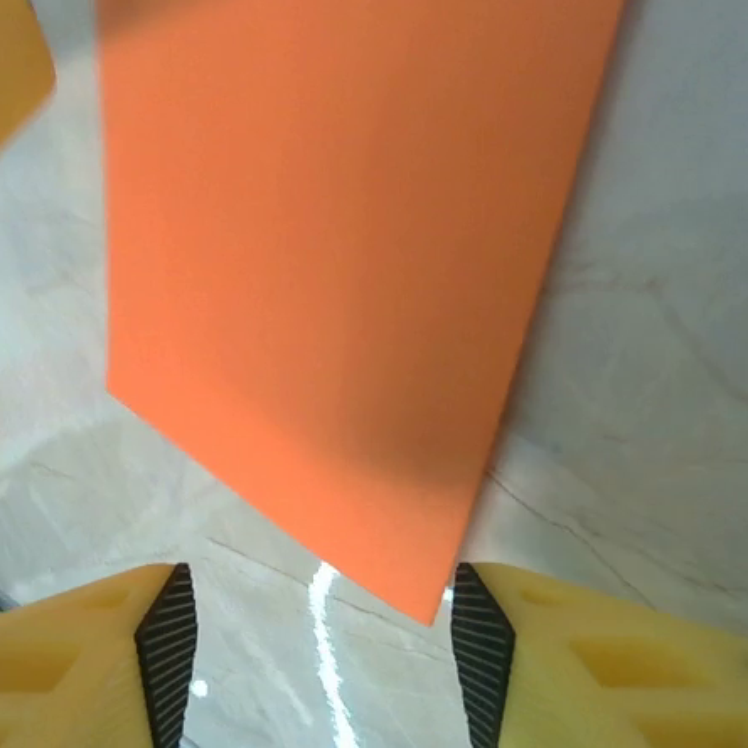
Operator: Determine if the end effector, advanced 20 mm along its pointing direction, would still be short of the orange sheet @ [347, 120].
(A) No
(B) Yes
Robot: (B) Yes
Operator: Quick one: lateral offset from the jaws to the orange sheet? A rough figure will do.
Robot: 3 mm to the right.
Operator: how about the orange sheet, up or down from the tool axis in the gripper cam?
(A) down
(B) up
Robot: (B) up
